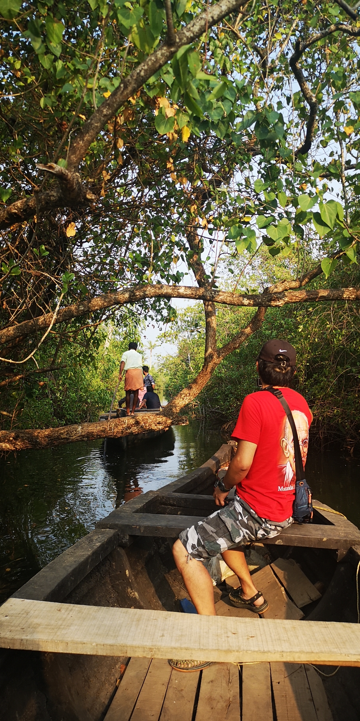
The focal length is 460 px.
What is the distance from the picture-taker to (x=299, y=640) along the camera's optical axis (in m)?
1.43

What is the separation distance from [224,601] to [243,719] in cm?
98

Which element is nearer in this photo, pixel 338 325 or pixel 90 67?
pixel 90 67

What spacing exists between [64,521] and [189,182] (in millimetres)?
4932

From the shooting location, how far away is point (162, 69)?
2354 mm

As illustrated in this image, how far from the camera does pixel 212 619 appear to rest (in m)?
1.55

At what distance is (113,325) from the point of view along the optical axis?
8180 millimetres

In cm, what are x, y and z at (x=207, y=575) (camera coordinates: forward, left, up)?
(235, -14, -110)

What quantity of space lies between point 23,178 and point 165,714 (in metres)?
4.71

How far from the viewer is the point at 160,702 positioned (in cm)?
208

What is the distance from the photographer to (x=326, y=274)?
2762 mm

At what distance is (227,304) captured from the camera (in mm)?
4270

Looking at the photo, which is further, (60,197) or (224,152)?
(224,152)

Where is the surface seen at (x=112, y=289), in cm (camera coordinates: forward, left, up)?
(636, 93, 98)

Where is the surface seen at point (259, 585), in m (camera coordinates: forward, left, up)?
(3.15, -0.54, -1.54)

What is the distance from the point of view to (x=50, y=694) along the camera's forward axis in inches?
69.0

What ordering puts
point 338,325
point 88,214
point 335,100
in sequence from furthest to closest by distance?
point 338,325, point 88,214, point 335,100

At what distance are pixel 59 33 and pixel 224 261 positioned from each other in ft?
15.7

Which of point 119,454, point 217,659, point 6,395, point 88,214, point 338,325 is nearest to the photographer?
point 217,659

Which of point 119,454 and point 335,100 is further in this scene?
point 119,454

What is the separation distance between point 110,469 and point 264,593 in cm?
750

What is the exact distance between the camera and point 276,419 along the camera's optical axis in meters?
2.35

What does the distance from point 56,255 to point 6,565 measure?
3576mm
